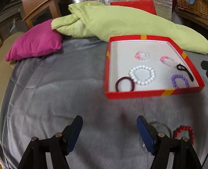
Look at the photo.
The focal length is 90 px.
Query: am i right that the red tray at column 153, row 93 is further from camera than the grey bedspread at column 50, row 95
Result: no
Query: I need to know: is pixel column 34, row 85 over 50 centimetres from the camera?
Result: no
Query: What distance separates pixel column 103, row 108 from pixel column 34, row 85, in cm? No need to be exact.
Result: 32
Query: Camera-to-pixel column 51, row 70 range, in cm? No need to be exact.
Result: 33
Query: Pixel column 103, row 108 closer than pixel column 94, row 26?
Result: yes
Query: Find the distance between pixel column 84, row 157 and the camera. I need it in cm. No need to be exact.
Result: 12
